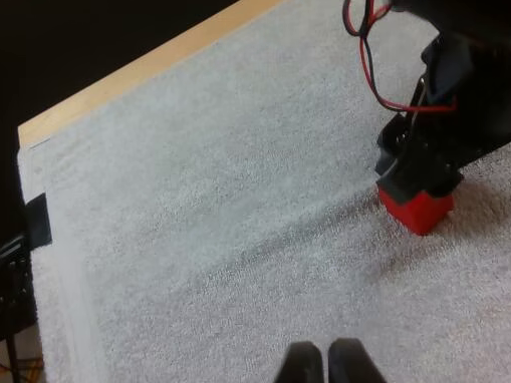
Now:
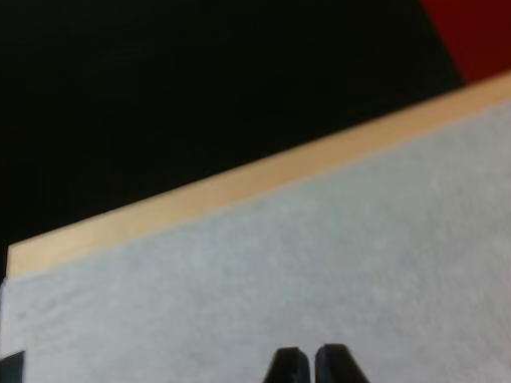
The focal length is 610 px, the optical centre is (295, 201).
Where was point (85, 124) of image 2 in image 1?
[61, 22]
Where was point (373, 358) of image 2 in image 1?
[313, 132]
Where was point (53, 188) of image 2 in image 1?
[44, 77]
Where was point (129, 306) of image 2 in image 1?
[120, 143]
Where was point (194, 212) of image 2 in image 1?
[162, 66]
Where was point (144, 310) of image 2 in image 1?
[132, 143]
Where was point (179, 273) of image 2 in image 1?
[156, 112]
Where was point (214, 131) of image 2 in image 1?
[170, 2]
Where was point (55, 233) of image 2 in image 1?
[52, 107]
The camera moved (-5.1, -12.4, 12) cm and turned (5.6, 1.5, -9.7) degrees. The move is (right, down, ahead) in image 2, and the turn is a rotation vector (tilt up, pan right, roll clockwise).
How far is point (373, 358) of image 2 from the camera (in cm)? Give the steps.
In image 1: (313, 132)
Lens distortion: small
With the camera's turn undone = (313, 132) rotated by (-5.6, -1.5, 9.7) degrees = (303, 194)
Parallax in y = 194 − 358 = -164 px
Pixels from centre = 194 − 201 = -7 px
Depth = (focal length × move down − pixels from centre × move ahead) / parallax = (610 × (-12.4) − (-7) × 12) / (-164) = (-7564 − (-84)) / (-164) = -7480 / (-164) = 45.6 cm
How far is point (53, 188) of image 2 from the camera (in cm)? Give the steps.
In image 1: (44, 77)
Lens distortion: small
With the camera's turn undone = (44, 77) rotated by (-5.6, -1.5, 9.7) degrees = (49, 96)
Parallax in y = 96 − 188 = -92 px
Pixels from centre = 96 − 201 = -105 px
Depth = (focal length × move down − pixels from centre × move ahead) / parallax = (610 × (-12.4) − (-105) × 12) / (-92) = (-7564 − (-1260)) / (-92) = -6304 / (-92) = 68.5 cm
